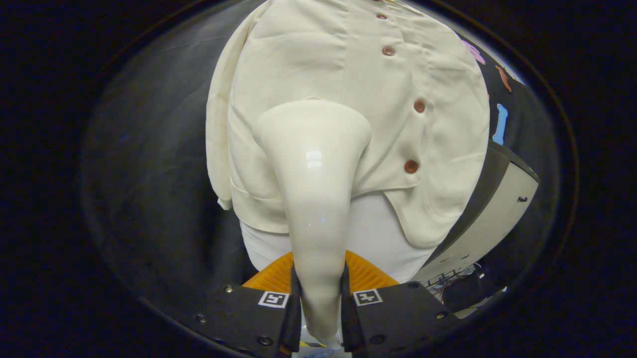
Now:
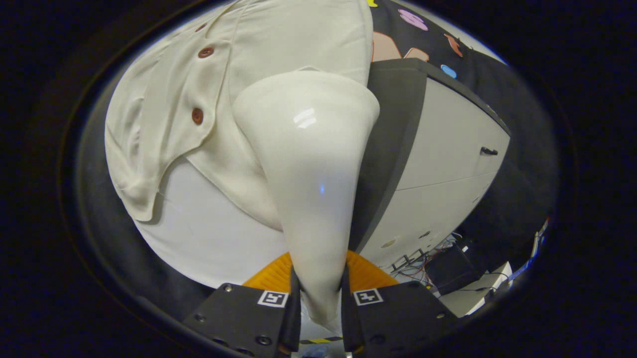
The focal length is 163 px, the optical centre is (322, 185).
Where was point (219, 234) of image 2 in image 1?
[369, 246]
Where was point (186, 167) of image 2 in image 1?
[381, 197]
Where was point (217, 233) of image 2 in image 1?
[367, 245]
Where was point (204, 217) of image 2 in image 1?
[368, 234]
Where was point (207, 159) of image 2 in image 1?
[403, 196]
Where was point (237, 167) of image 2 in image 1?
[418, 204]
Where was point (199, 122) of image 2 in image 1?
[411, 171]
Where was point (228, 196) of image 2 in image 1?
[401, 221]
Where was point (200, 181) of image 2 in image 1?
[386, 209]
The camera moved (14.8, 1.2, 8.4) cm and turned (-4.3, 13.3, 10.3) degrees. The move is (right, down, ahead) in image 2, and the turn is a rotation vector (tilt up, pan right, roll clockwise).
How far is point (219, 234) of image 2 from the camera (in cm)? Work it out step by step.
Match in image 1: (369, 246)
Lens distortion: too large to triangulate
Estimated depth ≈ 15.1 cm
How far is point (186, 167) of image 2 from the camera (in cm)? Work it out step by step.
Match in image 1: (381, 197)
Lens distortion: too large to triangulate
Estimated depth ≈ 10.9 cm
